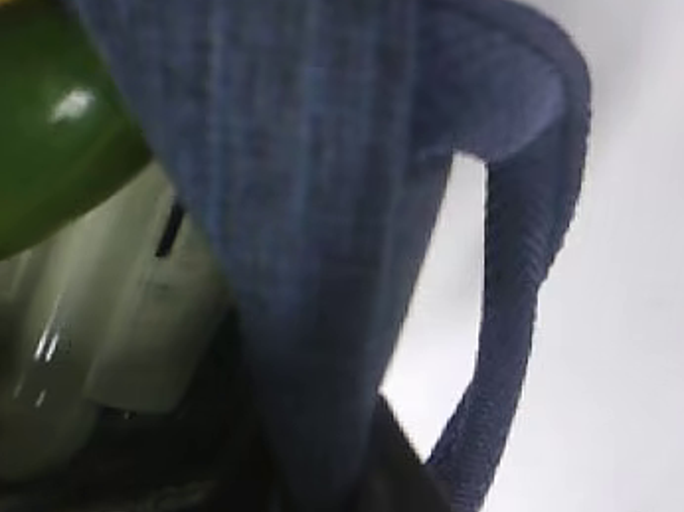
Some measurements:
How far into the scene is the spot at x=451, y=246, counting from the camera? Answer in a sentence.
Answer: The distance from the camera to the spot at x=451, y=246 is 11.7 in.
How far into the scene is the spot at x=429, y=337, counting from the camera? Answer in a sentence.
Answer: The distance from the camera to the spot at x=429, y=337 is 11.9 in.
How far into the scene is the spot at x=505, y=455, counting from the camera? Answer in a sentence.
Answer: The distance from the camera to the spot at x=505, y=455 is 12.0 in.
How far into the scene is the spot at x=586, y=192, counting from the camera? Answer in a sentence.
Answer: The distance from the camera to the spot at x=586, y=192 is 11.8 in.
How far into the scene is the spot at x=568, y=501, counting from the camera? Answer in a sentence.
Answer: The distance from the camera to the spot at x=568, y=501 is 12.0 in.
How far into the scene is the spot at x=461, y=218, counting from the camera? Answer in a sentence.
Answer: The distance from the camera to the spot at x=461, y=218 is 11.6 in.
